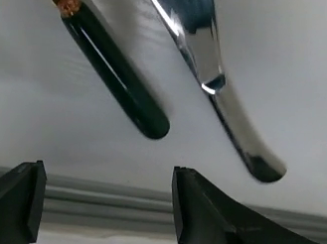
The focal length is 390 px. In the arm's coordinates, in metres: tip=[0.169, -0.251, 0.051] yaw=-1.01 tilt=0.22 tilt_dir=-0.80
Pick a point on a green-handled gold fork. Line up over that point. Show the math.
Green-handled gold fork: pixel (102, 70)
Going straight down, the gripper lands at: (89, 100)
Error right in the picture ≈ 0.006 m
Error up in the picture ≈ 0.022 m
Picture right, in the arm's axes = (cos(yaw), sin(yaw)) = (cos(-1.01), sin(-1.01)) = (0.532, -0.847)
Picture up, in the arm's axes = (-sin(yaw), cos(yaw)) = (0.847, 0.532)
Move = error right × picture right + error up × picture up = 0.006 × (0.532, -0.847) + 0.022 × (0.847, 0.532) = (0.022, 0.007) m
Target = tip + move = (0.169, -0.251) + (0.022, 0.007) = (0.191, -0.244) m
Distance to move = √(0.022² + 0.007²) = 0.023 m
Lined up to begin with (within 0.02 m)? 0.023 ≥ 0.02, so no
